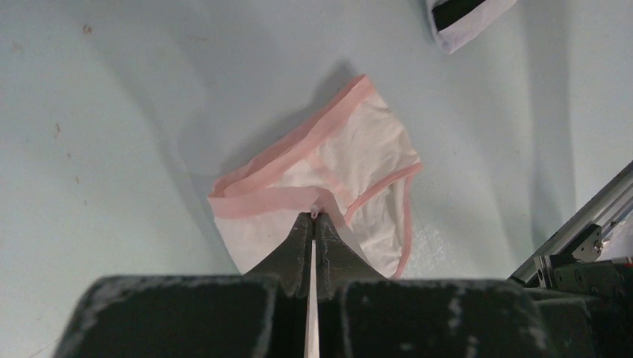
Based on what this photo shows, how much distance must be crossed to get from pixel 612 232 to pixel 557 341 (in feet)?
1.985

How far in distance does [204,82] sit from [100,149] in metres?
0.074

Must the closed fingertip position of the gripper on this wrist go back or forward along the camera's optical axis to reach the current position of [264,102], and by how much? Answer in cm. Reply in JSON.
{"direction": "forward", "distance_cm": 7.7}

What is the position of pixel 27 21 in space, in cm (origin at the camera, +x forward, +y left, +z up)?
(16.3, 14.8, 8.1)

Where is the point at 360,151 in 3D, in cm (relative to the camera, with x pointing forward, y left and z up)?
(27.3, -3.5, 2.3)

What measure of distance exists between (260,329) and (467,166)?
0.350 metres

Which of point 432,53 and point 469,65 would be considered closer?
point 432,53

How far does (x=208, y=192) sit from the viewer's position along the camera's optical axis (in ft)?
0.742

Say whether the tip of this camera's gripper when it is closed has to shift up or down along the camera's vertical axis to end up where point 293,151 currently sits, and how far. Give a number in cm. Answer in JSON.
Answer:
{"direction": "up", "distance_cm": 4.0}

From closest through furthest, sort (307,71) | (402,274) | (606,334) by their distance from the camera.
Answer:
(606,334)
(307,71)
(402,274)

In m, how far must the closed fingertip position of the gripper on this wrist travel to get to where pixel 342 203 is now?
0.129

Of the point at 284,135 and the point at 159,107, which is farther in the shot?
the point at 284,135

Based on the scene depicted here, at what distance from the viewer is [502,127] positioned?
1.147ft

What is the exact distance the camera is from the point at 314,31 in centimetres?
22.9

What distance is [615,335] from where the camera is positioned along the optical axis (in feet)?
0.327

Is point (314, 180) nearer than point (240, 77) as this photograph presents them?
No

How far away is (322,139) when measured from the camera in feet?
0.835

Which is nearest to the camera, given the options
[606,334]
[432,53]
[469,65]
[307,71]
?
[606,334]

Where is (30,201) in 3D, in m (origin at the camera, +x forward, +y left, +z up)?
(0.182, 0.165, -0.012)

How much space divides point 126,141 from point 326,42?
0.151 m

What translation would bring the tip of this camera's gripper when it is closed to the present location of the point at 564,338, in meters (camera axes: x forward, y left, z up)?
(-0.042, -0.084, -0.035)

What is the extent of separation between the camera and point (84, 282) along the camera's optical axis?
20.6 centimetres

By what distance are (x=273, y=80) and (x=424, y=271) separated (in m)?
0.262

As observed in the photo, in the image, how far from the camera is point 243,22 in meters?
0.207

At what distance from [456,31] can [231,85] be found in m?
0.188

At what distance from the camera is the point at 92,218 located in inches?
7.81

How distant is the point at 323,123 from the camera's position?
251mm
